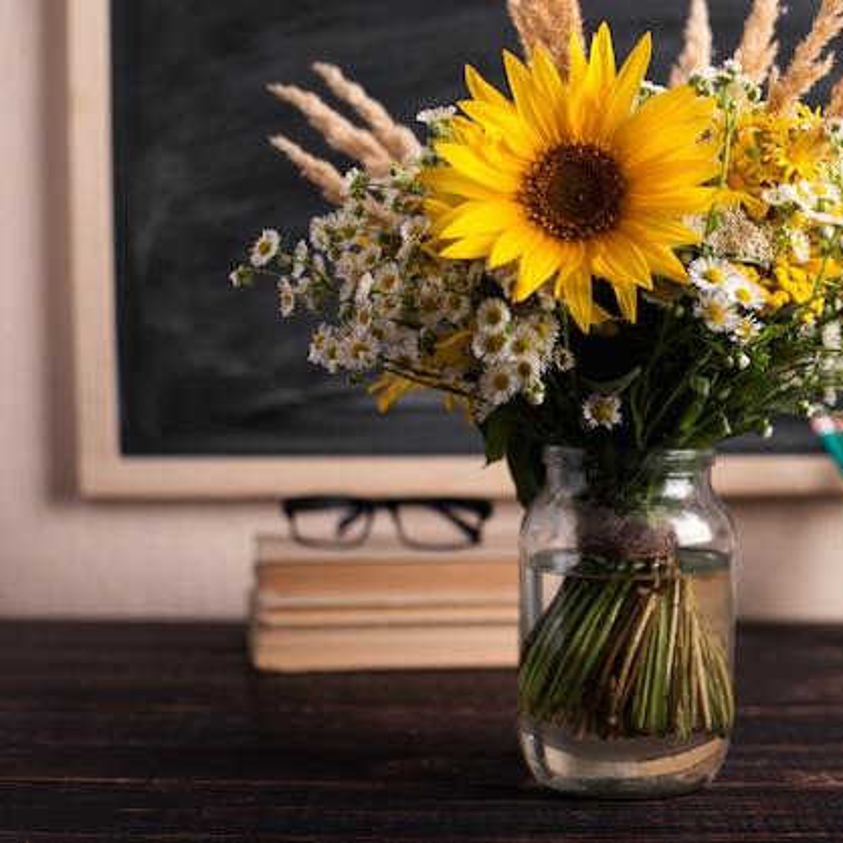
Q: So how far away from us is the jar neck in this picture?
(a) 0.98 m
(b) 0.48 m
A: (a) 0.98 m
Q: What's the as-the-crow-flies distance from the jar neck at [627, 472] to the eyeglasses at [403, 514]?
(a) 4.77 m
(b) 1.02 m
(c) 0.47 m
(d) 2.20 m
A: (c) 0.47 m
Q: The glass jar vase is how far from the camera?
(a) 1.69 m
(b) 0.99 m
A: (b) 0.99 m
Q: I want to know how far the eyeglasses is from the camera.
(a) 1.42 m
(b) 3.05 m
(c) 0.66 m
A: (a) 1.42 m
